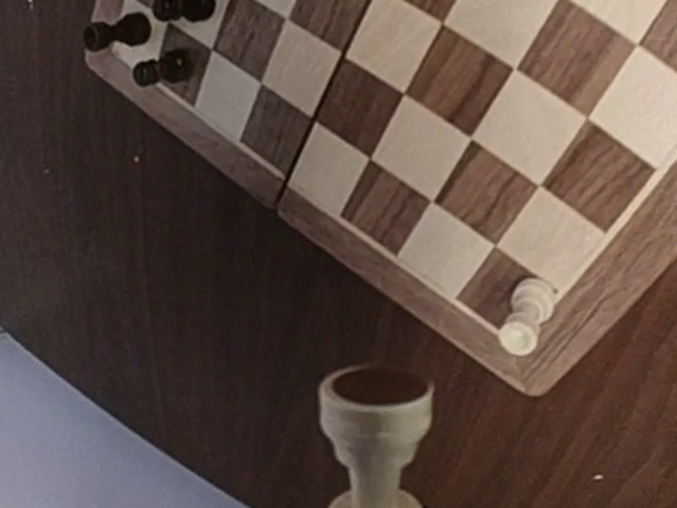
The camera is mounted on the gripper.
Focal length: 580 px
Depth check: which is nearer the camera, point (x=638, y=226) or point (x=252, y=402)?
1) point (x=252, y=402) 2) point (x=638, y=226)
2) point (x=638, y=226)
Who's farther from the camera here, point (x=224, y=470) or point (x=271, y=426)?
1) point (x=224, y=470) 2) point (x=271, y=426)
1) point (x=224, y=470)
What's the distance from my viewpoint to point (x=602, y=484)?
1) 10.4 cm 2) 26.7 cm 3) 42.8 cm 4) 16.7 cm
2) 26.7 cm
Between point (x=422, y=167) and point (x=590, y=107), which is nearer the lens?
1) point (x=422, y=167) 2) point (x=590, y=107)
2) point (x=590, y=107)
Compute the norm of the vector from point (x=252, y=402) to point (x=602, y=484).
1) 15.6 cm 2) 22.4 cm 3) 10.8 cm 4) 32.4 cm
2) 22.4 cm
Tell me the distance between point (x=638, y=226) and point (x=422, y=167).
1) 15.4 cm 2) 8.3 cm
2) 8.3 cm
